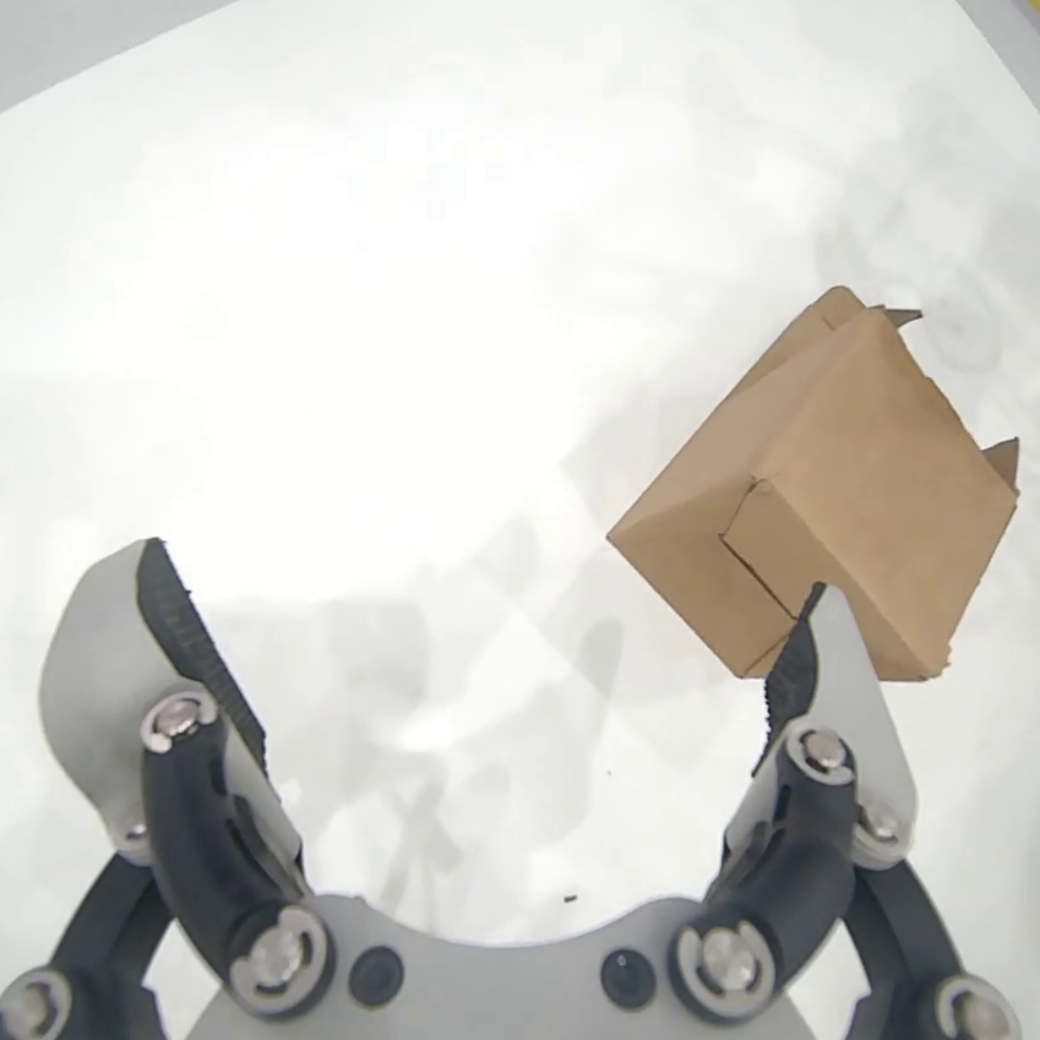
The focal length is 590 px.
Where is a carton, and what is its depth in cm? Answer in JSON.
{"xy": [837, 510], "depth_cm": 15.5}
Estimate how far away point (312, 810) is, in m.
0.171
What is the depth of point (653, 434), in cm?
23.8
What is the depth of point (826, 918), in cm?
6.9
